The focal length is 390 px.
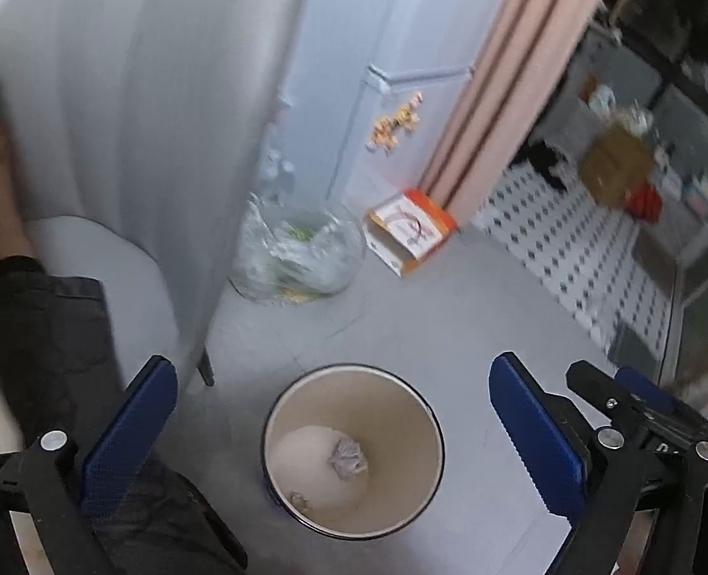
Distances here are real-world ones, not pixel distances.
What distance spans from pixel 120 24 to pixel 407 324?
3.318 ft

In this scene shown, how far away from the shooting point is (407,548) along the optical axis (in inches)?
30.56

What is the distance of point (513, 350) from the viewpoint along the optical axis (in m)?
1.21

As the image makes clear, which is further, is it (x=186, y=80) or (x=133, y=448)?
(x=186, y=80)

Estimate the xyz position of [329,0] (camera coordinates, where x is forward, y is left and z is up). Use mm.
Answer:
(724, 47, 654)

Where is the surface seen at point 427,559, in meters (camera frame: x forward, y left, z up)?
(0.771, -0.184, -0.660)

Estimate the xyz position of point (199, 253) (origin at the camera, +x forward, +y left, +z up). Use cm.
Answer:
(38.4, 15.9, 3.4)

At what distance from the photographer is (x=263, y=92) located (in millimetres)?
276

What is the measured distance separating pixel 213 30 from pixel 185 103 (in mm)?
83

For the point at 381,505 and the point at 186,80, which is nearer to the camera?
the point at 186,80

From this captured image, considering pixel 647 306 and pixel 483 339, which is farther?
pixel 647 306

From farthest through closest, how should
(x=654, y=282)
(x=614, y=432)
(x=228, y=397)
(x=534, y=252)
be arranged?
(x=654, y=282)
(x=534, y=252)
(x=228, y=397)
(x=614, y=432)

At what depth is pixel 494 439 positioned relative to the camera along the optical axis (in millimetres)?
1004

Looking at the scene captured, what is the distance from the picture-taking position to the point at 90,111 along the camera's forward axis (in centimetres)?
39.6

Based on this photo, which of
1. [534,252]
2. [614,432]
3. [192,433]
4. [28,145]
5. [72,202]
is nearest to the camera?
[614,432]

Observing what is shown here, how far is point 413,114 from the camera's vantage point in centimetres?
94.0

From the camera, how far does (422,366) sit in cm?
107.7

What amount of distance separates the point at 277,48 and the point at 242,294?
825 millimetres

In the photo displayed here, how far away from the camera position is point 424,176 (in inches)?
53.14

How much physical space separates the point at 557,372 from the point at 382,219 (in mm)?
801

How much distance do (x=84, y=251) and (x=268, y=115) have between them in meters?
0.39

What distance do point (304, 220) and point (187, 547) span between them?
31.13 inches

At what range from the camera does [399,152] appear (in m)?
1.05
